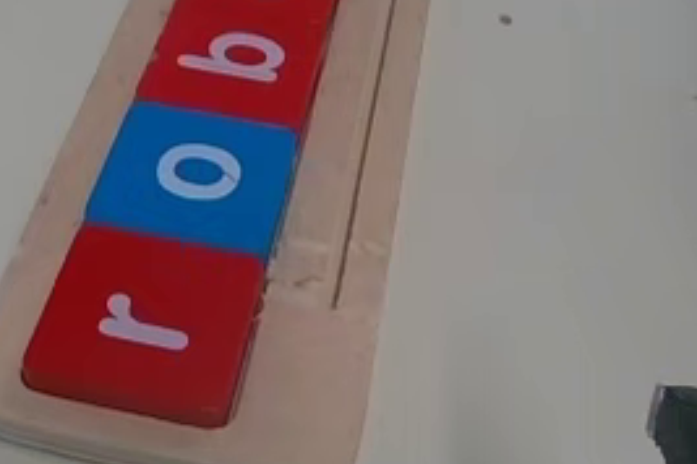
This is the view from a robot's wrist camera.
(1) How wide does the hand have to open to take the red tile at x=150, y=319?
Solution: 3.3 cm.
